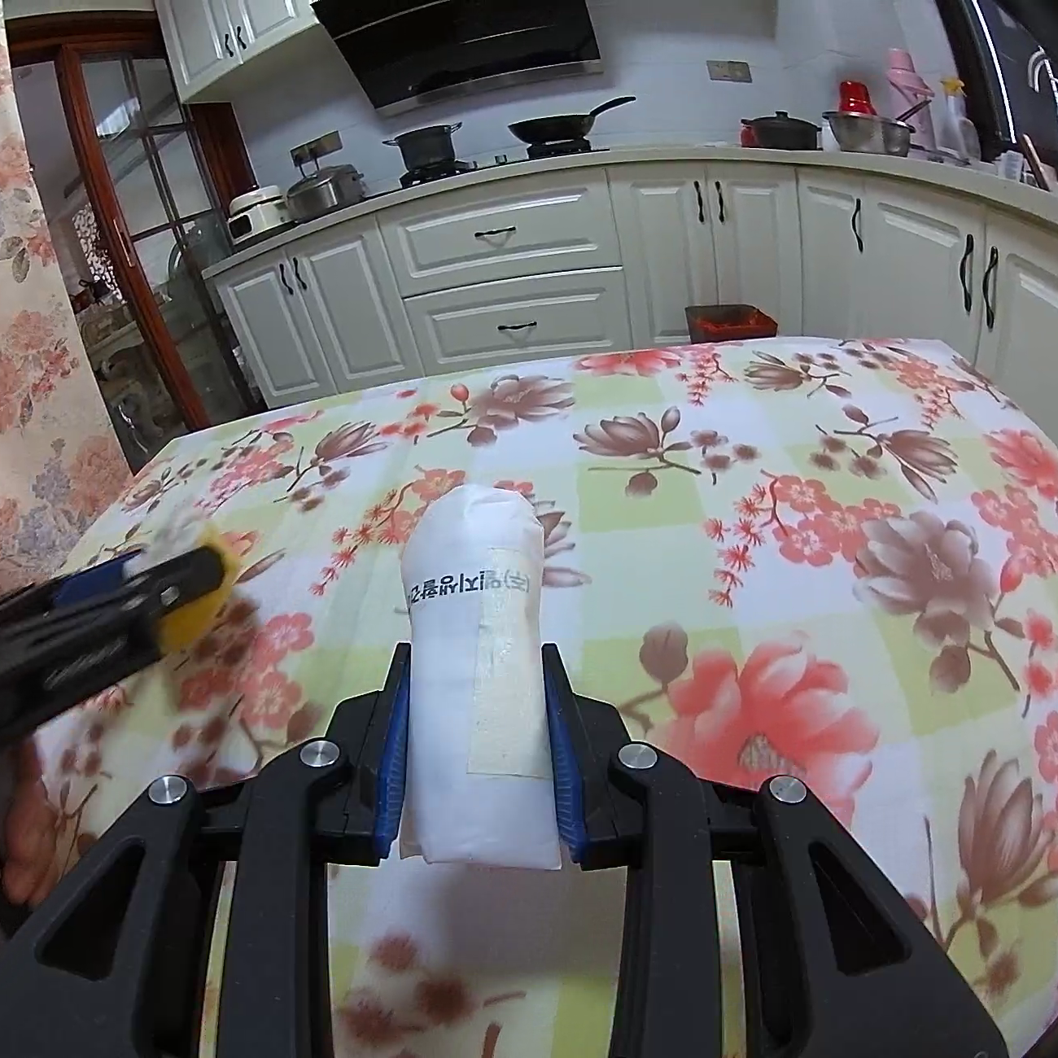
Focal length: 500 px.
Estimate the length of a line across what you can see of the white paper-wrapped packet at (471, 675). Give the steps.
Physical size ≈ 2.7 cm
Opposite edges: (411, 675), (541, 677)
Apparent size = √((541 - 411)² + (677 - 675)²) = 130 px
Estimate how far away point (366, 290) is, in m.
1.548
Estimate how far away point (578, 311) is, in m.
1.436
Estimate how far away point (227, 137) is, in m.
1.568
